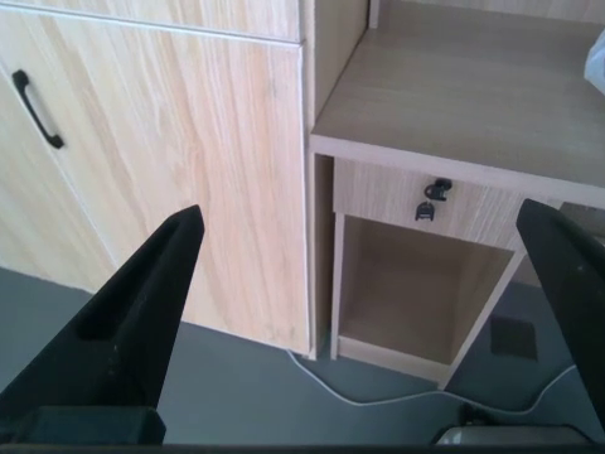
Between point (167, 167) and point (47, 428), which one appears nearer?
point (47, 428)

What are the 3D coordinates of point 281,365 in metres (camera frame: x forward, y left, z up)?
(1.068, 0.054, -0.361)

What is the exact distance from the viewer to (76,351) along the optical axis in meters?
0.079

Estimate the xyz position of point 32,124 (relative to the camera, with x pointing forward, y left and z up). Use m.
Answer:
(0.670, 0.427, 0.162)

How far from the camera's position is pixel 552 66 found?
2.071 ft

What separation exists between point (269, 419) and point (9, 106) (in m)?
0.819

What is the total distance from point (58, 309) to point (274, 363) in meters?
0.653

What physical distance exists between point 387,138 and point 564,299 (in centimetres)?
42.9

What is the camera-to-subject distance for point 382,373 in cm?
103.6

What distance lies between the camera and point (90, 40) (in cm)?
51.5

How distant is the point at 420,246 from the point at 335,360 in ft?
1.250

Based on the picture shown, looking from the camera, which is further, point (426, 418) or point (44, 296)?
point (44, 296)

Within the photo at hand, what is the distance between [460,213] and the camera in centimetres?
55.5

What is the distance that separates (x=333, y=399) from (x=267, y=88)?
2.597ft

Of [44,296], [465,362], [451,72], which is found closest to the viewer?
[451,72]

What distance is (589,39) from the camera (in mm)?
689

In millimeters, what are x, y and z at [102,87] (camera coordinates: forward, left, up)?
(565, 267, 186)

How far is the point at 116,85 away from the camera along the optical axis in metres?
0.553

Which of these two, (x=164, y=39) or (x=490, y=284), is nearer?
(x=164, y=39)

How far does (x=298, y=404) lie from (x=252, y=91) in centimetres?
78.6

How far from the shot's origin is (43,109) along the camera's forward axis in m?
0.629

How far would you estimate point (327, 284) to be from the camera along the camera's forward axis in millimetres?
867

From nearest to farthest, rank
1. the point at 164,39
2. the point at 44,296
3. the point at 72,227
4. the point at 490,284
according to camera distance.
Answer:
the point at 164,39
the point at 490,284
the point at 72,227
the point at 44,296
